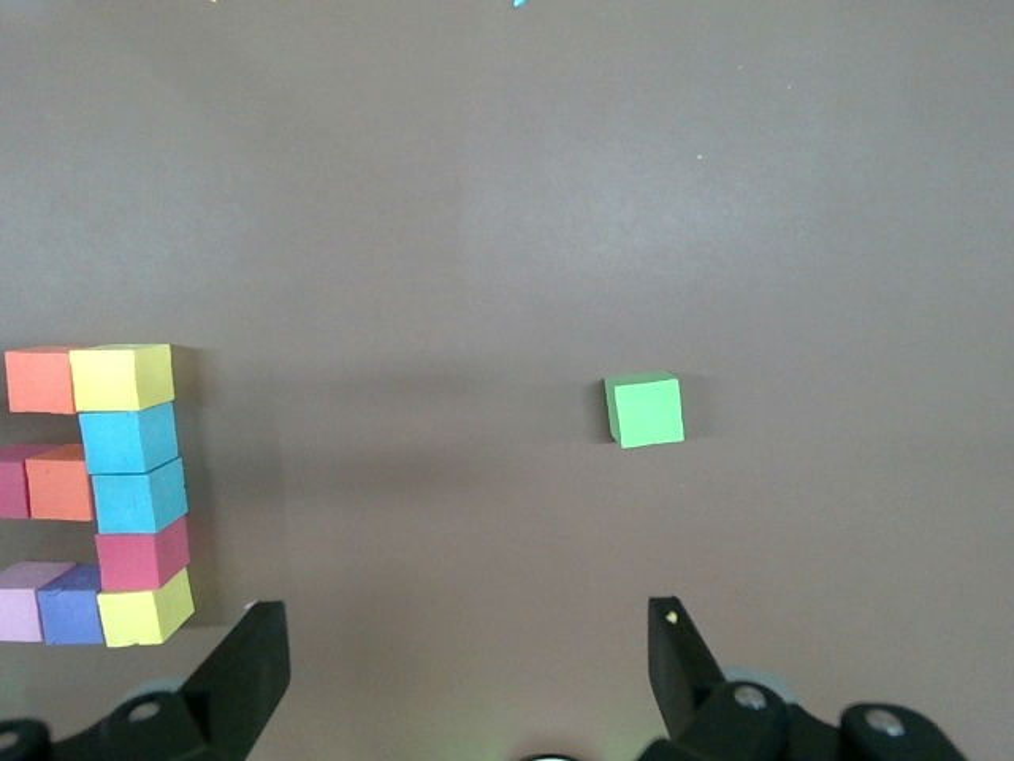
<question>Turn the photo upside down with a half-turn. Is the green cube seen at 645,408 then to the left or right of the blue block seen at 124,443?</question>
<answer>left</answer>
<question>If a plate must go to the right of both the green cube seen at 645,408 and the yellow block seen at 118,376 in the image, which one must it go beside, the yellow block seen at 118,376 or the green cube seen at 645,408?</question>
<answer>the green cube</answer>
